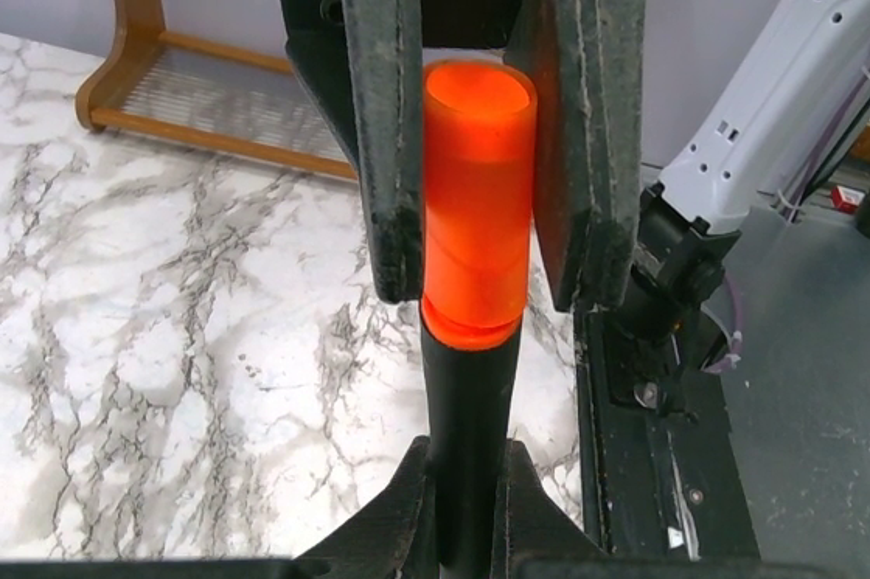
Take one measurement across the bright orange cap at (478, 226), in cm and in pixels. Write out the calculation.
Physical span ~ 4.0 cm
Endpoints: (478, 350), (480, 62)
Apparent span = sqrt((480 - 478)**2 + (350 - 62)**2) = 288 px
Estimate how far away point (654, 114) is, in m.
0.752
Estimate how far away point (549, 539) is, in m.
0.086
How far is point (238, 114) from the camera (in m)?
0.652
